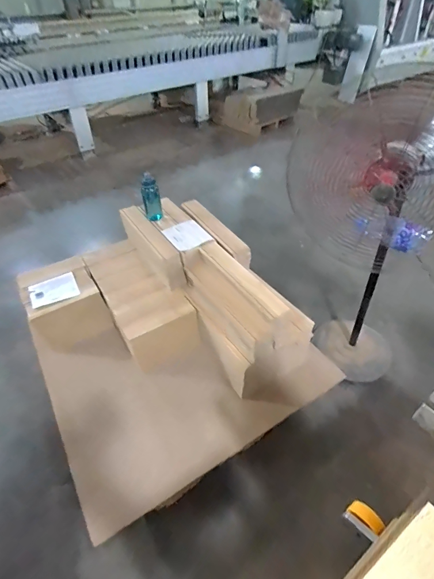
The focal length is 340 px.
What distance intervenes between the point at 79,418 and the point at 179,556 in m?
0.623

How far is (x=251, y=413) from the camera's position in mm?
1400

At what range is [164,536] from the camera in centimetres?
118.5

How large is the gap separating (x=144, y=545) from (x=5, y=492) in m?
0.638

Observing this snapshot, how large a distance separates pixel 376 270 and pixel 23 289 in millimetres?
1586

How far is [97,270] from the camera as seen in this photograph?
1.830 metres

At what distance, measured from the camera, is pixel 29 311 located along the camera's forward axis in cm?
148.7

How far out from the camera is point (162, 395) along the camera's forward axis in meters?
1.434

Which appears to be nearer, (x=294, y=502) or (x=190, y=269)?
(x=294, y=502)

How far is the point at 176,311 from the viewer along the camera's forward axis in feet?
5.011

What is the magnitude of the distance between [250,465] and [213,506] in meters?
0.199

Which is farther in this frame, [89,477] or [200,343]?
[200,343]

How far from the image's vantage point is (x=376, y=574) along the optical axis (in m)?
0.312

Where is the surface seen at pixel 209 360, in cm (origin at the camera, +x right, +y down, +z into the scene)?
(-3.4, 30.9, 147.7)

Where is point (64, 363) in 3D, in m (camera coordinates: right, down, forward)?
(-0.652, 0.315, 1.439)

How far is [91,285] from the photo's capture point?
1.599m

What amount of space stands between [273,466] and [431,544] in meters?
1.109

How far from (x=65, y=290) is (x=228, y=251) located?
0.812 meters

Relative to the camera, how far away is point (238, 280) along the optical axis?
1418mm

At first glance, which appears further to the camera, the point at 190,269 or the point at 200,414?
the point at 190,269

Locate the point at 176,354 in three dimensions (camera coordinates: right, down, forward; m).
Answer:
(-0.178, 0.288, 1.499)
